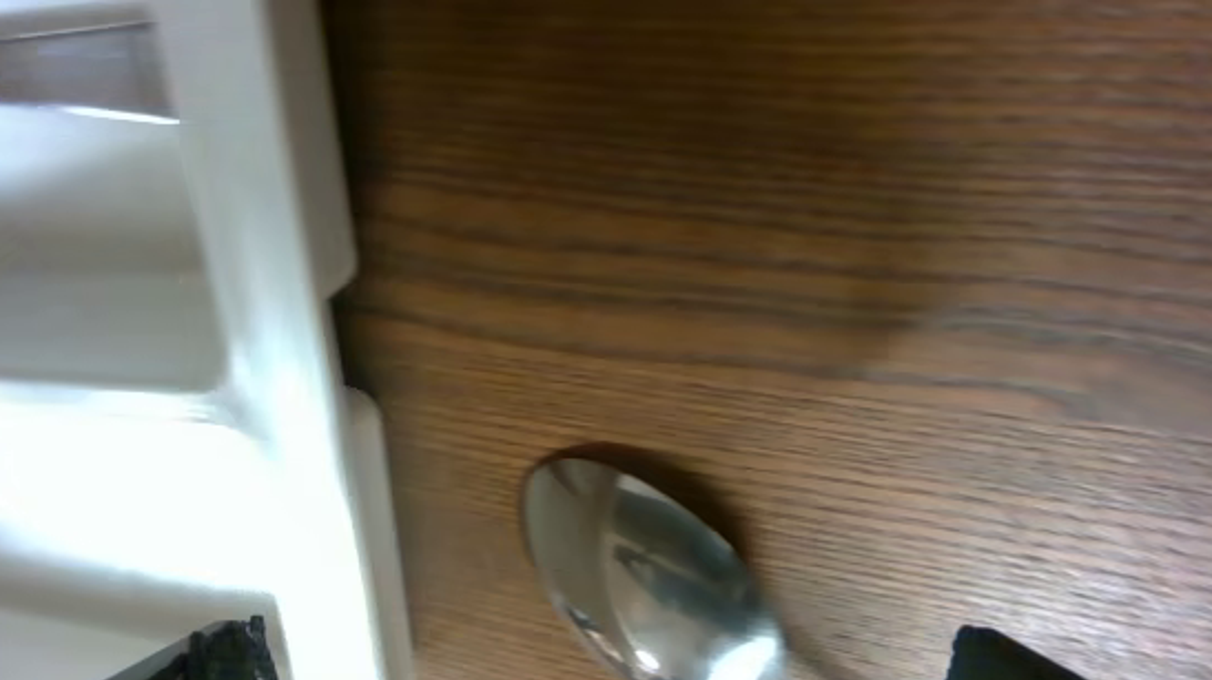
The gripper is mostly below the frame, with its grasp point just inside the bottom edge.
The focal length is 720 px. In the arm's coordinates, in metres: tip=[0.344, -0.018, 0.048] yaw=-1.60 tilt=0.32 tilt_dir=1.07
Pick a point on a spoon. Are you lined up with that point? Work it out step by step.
Spoon: pixel (652, 588)
Going straight down, the gripper lands at: (677, 495)
Offset right in the image ≈ -0.004 m
Offset up in the image ≈ -0.020 m
Image right, in the arm's axes = (cos(yaw), sin(yaw)) = (cos(-1.60), sin(-1.60)) = (-0.029, -1.000)
Image up, in the arm's axes = (-sin(yaw), cos(yaw)) = (1.000, -0.029)
Move = offset right · image right + offset up · image up = -0.004 · (-0.029, -1.000) + (-0.020) · (1.000, -0.029) = (-0.020, 0.005) m
New position = tip + move = (0.344, -0.018) + (-0.020, 0.005) = (0.324, -0.013) m
Length of the move = √((-0.020)² + 0.005²) = 0.021 m
Lined up (within 0.02 m)? 0.021 ≥ 0.02, so no
